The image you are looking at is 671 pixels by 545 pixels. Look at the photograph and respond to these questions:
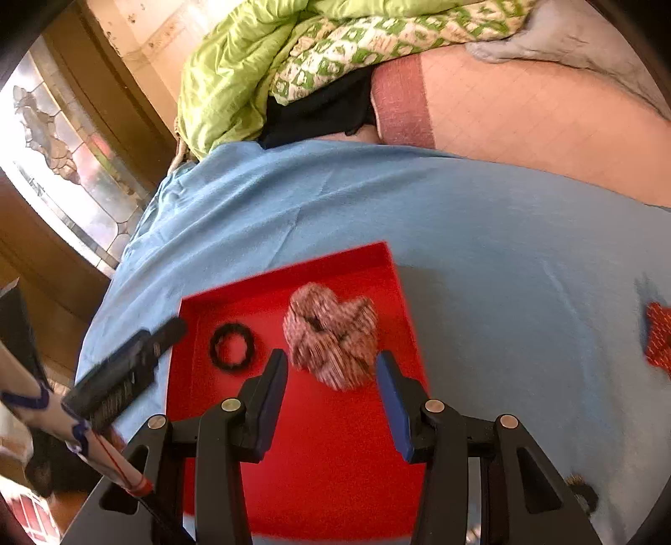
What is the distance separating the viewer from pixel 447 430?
62mm

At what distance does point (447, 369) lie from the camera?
185 mm

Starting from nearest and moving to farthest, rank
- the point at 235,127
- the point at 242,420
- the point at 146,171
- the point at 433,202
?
the point at 242,420
the point at 433,202
the point at 235,127
the point at 146,171

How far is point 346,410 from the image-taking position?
19.0cm

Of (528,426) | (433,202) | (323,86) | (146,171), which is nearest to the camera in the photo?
(528,426)

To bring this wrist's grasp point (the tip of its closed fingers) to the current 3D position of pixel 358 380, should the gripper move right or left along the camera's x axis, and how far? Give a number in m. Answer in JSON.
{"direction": "right", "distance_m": 0.020}

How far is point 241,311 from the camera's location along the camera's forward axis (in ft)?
0.891

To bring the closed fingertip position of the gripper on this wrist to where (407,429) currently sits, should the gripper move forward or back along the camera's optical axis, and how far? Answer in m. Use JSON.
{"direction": "back", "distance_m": 0.061}

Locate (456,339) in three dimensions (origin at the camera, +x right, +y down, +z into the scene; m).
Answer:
(0.105, 0.042, 0.195)

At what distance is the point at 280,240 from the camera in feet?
1.044

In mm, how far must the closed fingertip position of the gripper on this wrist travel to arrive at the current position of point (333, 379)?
64

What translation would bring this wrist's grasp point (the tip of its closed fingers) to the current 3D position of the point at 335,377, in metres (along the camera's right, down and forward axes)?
(0.002, 0.030, 0.056)

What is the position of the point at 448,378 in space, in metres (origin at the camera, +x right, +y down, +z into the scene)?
(0.093, 0.071, 0.181)

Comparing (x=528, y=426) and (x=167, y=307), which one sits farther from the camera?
(x=167, y=307)

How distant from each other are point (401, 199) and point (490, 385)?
23.5 cm

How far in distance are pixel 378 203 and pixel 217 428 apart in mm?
300

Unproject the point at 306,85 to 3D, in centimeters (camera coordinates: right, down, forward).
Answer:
(-4.3, -36.1, 34.9)

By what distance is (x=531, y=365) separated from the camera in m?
0.159

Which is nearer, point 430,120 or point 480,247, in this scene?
point 480,247

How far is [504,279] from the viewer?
8.07 inches

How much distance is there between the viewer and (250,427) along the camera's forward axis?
68mm

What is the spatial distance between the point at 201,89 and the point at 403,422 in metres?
0.644

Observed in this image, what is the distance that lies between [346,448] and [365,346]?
8.4 centimetres

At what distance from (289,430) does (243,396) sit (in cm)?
13.7

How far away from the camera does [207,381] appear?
23.6 centimetres

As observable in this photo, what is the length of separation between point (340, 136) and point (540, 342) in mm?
447

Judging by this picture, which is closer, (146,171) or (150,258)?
(150,258)
